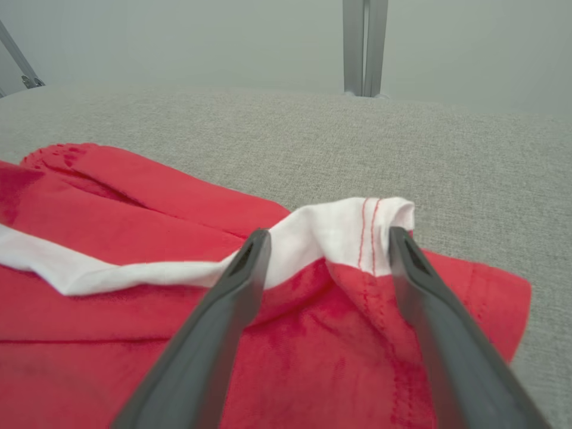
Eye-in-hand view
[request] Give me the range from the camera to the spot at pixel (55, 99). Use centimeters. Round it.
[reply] Approximately 40 cm.
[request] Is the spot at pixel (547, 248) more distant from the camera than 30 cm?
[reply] No.
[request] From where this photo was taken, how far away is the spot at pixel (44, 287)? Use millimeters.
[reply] Approximately 150 mm.
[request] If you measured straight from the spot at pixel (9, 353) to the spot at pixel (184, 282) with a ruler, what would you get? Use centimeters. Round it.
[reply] Approximately 9 cm.
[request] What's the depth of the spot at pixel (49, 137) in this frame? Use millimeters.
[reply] Approximately 307 mm.
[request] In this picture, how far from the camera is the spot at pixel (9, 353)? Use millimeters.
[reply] Approximately 136 mm.
